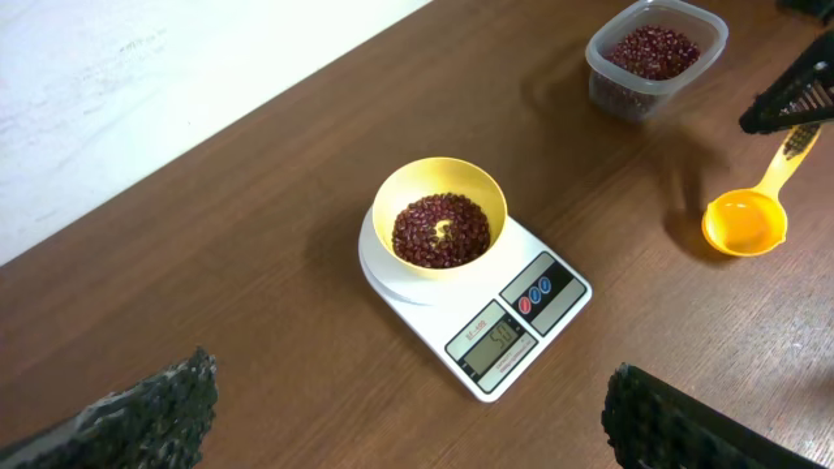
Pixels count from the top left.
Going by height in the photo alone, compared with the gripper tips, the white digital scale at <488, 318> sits higher.
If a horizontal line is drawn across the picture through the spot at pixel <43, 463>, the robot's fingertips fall above it.
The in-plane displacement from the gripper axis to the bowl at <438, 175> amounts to 2.0 cm to the right and 5.8 cm down.
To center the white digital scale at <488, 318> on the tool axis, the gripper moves 6.4 cm to the right and 16.8 cm down.
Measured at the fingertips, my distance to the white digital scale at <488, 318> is 30.5 cm.
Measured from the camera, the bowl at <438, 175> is 41.7 cm away.
